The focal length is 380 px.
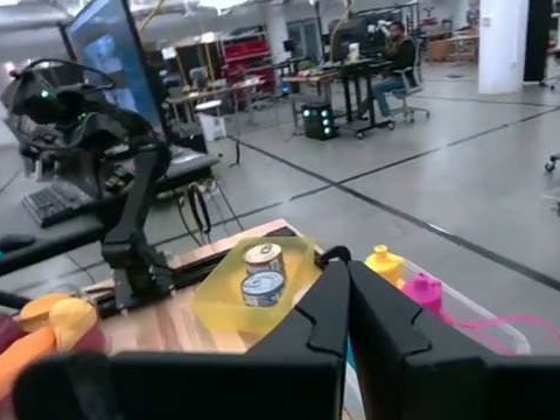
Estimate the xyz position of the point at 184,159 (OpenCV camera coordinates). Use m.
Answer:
(-0.350, -0.189, 1.447)

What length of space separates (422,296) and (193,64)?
6.208m

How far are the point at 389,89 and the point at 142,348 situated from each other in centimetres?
509.4

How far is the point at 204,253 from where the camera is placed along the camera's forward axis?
103.1 cm

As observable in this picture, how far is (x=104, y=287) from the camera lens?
96.2 cm

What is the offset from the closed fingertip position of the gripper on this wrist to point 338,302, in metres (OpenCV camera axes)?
(-0.008, 0.000, -0.032)

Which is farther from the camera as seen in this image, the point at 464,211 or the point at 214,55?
the point at 214,55

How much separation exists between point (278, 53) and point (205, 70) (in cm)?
117.7

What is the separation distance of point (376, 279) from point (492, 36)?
22.944 ft

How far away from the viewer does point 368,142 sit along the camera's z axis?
193.64 inches

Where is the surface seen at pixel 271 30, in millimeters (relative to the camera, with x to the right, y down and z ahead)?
(-125, -2814, 5981)

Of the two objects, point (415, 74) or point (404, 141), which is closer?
point (404, 141)

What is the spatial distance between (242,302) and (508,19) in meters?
6.615

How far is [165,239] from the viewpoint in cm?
322.7

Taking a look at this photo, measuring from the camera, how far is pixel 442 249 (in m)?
2.378

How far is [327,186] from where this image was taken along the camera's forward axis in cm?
378.8

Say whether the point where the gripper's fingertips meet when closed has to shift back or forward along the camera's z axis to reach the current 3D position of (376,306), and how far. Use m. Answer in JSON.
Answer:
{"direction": "back", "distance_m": 0.033}

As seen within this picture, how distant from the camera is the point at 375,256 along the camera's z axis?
51.2cm

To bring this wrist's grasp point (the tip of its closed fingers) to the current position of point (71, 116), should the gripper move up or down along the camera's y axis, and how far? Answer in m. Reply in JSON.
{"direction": "up", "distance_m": 0.184}

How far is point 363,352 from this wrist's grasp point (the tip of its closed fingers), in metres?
0.028

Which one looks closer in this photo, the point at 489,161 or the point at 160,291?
the point at 160,291

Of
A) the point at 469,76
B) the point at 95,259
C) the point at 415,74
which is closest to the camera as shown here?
the point at 95,259

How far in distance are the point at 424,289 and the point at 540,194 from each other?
3.017 m

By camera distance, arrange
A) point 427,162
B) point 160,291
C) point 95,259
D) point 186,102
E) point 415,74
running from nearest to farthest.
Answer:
point 160,291 < point 95,259 < point 427,162 < point 415,74 < point 186,102

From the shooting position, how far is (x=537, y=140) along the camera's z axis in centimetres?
386.3

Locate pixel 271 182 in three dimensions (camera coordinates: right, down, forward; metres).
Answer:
(-0.085, -0.297, 4.159)

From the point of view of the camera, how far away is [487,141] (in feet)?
13.503
